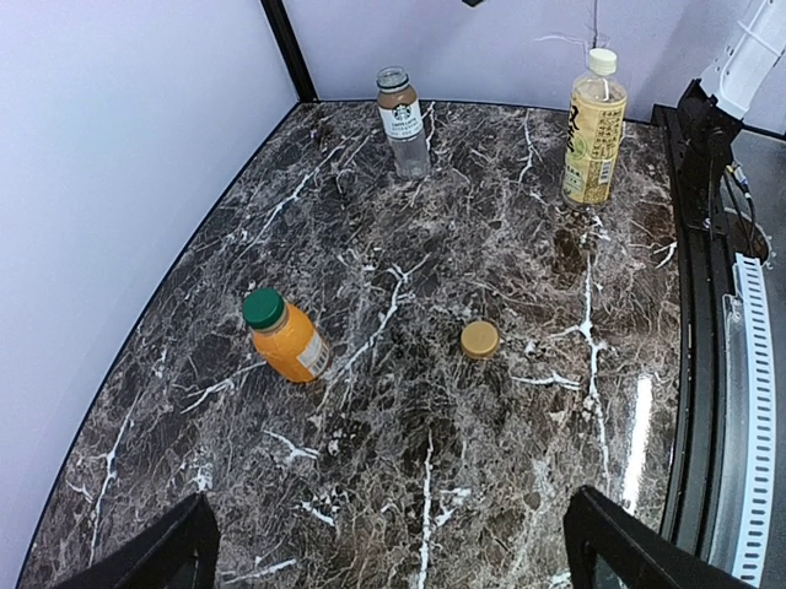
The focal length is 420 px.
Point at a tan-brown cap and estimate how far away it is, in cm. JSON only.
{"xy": [479, 336], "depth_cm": 42.5}
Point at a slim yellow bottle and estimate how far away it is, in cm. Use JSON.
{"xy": [598, 98], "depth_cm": 36.6}
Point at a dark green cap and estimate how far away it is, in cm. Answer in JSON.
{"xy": [263, 307], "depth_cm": 37.2}
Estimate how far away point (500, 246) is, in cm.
49.8
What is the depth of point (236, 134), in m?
0.719
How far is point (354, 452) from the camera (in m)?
0.397
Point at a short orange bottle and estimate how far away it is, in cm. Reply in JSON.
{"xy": [287, 340], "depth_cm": 39.1}
